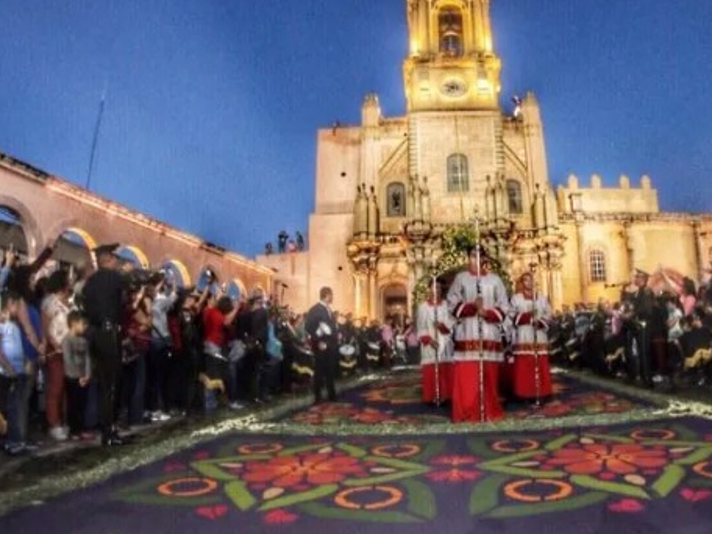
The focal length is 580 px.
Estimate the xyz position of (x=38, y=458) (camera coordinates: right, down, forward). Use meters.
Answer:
(-2.68, 1.67, 5.46)

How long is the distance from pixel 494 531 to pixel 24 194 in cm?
1464

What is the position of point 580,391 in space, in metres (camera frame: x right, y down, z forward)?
(3.92, 2.16, 9.58)

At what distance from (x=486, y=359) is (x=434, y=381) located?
1958mm

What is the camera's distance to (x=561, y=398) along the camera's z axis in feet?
28.0

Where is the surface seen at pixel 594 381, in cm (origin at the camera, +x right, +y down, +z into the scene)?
(492, 235, 1129)

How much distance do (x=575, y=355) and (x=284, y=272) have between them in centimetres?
2042

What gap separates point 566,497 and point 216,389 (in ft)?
23.5

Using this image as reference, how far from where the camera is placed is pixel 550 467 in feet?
13.0

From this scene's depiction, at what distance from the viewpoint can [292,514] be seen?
131 inches

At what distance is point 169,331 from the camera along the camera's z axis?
28.0 feet

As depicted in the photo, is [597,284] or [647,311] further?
[597,284]

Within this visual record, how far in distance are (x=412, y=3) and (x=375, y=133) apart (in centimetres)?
881

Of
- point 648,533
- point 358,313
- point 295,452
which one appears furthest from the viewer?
point 358,313

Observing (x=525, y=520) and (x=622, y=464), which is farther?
(x=622, y=464)

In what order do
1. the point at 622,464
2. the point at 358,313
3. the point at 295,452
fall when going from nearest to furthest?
the point at 622,464
the point at 295,452
the point at 358,313

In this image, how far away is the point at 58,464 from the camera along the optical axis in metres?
5.14

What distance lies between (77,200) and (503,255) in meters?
19.6

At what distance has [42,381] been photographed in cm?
719

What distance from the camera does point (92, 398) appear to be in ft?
23.9

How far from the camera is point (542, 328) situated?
896 centimetres

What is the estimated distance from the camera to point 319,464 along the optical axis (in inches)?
184
